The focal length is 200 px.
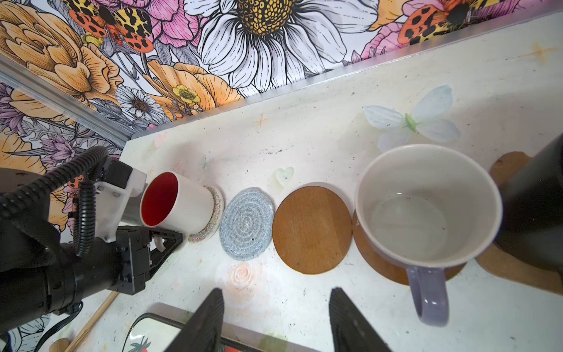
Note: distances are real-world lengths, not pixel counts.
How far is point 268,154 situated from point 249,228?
128mm

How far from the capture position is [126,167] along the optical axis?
246 mm

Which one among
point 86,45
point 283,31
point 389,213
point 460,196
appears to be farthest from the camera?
point 86,45

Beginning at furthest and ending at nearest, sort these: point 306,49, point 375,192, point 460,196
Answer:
point 306,49 → point 375,192 → point 460,196

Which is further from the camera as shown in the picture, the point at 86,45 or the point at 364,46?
the point at 86,45

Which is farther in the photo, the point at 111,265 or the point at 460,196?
the point at 111,265

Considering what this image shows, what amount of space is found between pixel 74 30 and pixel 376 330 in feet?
2.211

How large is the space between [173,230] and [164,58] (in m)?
0.338

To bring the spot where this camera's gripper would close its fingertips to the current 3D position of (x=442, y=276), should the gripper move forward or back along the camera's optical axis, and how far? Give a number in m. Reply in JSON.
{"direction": "forward", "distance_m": 0.040}

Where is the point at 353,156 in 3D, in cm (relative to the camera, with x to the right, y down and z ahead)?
(11.2, -4.0, 28.4)

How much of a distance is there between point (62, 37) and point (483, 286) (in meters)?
0.756

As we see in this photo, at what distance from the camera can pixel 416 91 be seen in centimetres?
27.9

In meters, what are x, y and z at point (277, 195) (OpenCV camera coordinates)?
(0.003, 0.015, 0.317)

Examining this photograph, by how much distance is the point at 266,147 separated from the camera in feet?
1.200

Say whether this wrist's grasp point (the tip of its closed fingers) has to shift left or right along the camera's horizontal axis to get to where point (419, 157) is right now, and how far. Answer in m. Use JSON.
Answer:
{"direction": "right", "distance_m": 0.122}

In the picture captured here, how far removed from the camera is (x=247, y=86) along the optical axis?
0.452 m

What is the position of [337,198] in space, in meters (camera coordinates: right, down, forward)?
(0.082, 0.015, 0.261)

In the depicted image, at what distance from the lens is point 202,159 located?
0.439m

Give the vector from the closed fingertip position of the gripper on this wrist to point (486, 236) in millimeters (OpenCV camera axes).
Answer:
(134, -21, 29)

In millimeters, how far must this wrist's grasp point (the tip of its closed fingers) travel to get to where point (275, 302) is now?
188

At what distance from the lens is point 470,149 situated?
22.6 centimetres

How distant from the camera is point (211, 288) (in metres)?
0.308

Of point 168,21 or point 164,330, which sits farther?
point 168,21

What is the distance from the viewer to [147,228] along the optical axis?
246 mm

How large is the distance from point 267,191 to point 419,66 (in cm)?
28.8

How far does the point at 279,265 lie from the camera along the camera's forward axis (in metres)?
0.274

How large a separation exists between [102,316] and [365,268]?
50.8 centimetres
